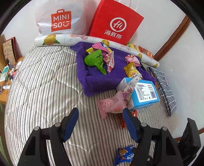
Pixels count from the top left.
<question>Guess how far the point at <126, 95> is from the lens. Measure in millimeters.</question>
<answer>The depth is 180 millimeters.</answer>
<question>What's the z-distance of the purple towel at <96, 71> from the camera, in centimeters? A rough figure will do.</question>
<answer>Around 26 centimeters.</answer>
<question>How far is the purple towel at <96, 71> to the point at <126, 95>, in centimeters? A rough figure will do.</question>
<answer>I'd say 13 centimeters.</answer>
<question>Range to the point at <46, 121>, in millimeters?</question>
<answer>About 136 millimeters from the camera.</answer>
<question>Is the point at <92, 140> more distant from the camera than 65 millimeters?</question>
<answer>Yep</answer>
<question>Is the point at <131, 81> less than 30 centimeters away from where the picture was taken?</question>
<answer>Yep</answer>
